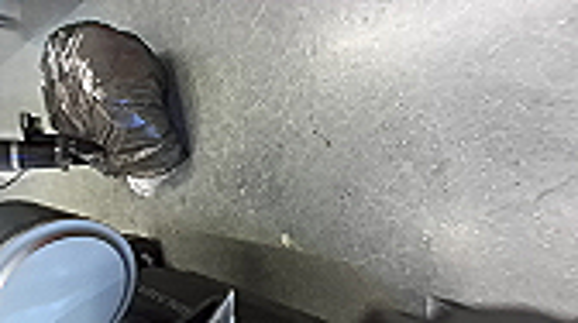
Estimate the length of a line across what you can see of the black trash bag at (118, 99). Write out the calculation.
Physical size: about 22.4 cm
Edge pixels: (52, 116), (162, 88)
Size in pixels = sqrt((162 - 52)^2 + (116 - 88)^2) = 114 px
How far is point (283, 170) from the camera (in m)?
0.489
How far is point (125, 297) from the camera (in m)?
0.318
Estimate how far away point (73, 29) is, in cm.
53.5
